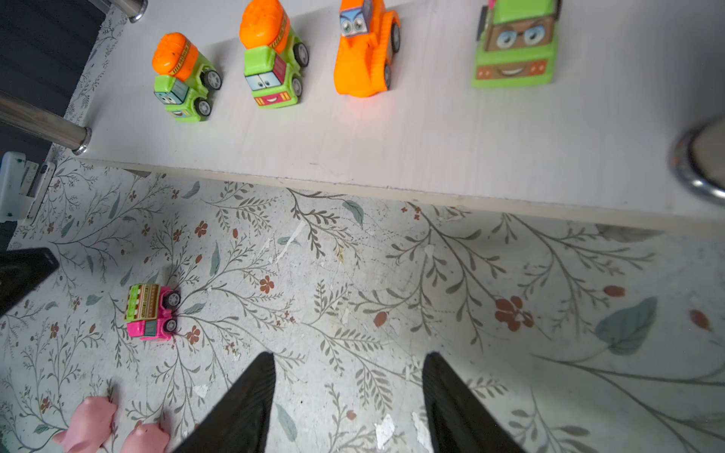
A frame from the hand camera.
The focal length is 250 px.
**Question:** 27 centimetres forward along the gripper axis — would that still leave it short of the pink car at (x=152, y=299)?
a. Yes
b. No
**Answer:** b

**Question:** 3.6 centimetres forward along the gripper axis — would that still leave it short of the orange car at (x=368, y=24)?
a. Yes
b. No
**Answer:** a

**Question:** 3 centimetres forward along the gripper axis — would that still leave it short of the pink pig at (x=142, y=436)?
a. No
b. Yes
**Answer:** b

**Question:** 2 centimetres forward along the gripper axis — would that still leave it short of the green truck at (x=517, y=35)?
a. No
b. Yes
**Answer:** b

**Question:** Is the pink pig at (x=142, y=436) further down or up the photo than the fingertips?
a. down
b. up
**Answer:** a

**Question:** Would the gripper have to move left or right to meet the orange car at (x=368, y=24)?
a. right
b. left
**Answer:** a

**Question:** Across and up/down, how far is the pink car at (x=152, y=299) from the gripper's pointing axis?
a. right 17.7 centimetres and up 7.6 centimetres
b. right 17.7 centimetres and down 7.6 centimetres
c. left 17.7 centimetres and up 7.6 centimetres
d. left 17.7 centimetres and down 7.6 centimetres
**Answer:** d

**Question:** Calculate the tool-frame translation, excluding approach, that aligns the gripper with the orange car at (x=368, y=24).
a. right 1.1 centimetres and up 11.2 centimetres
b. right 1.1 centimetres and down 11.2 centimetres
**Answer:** a

